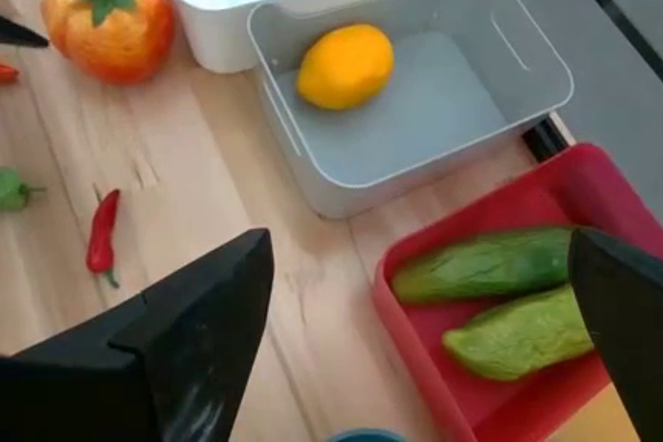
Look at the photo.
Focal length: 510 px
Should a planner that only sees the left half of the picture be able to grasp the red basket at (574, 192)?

No

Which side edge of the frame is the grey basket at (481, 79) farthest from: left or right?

Left

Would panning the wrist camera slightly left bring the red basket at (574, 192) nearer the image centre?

No

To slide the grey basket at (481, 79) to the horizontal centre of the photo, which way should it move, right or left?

Left

